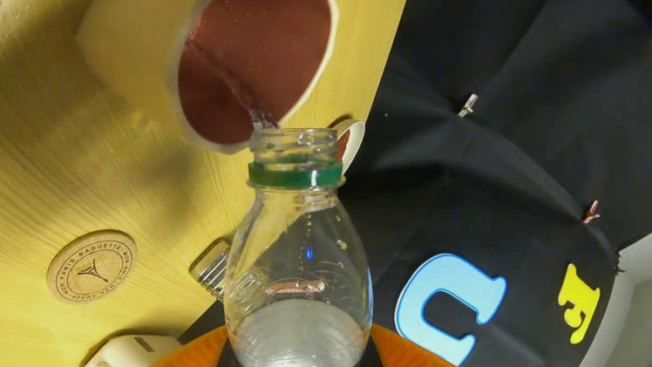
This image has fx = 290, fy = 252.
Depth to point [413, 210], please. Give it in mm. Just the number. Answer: 759
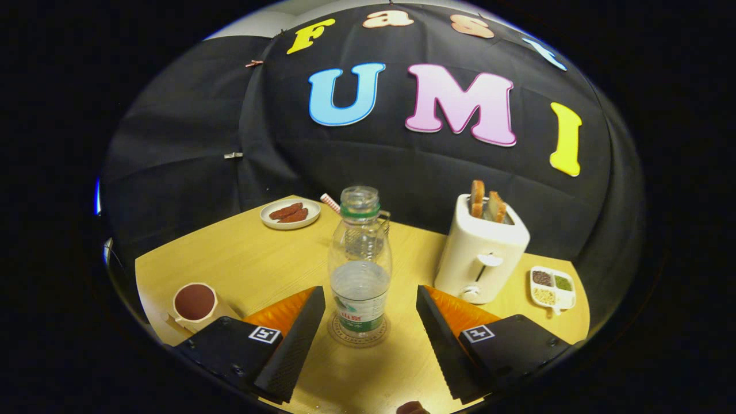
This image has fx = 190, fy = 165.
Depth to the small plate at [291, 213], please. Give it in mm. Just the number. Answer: 564
